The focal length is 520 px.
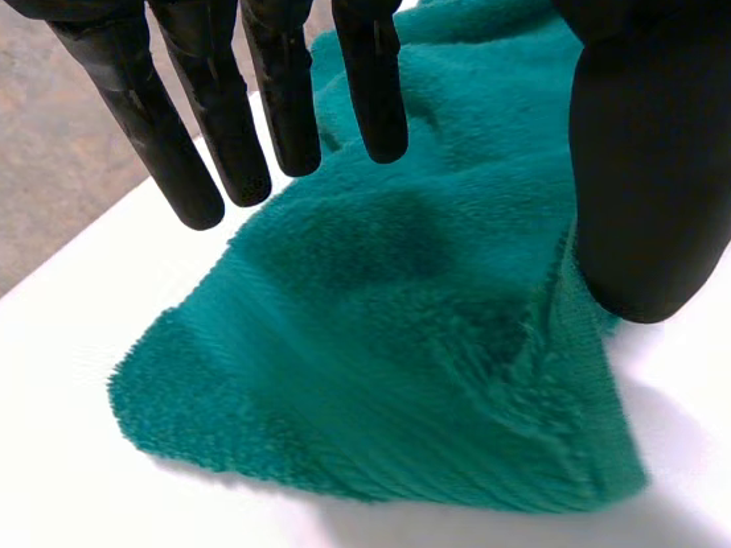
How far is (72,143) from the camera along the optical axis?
0.569 meters

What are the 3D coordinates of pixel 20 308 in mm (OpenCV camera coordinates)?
(-334, 33, 501)

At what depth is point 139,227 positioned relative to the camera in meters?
0.504

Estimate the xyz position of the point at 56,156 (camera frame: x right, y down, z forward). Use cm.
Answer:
(-33.6, -12.8, 56.5)

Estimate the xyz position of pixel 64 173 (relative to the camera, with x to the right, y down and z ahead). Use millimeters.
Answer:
(-333, -111, 574)

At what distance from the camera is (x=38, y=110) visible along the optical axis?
1.784 ft

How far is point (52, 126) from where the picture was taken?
55.5 cm

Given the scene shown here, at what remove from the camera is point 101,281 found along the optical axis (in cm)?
45.5

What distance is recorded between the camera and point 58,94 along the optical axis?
21.57 inches

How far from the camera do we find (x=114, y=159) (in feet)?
1.952

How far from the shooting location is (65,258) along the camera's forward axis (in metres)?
0.545

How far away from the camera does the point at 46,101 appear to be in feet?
1.786

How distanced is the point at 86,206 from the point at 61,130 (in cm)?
8.6
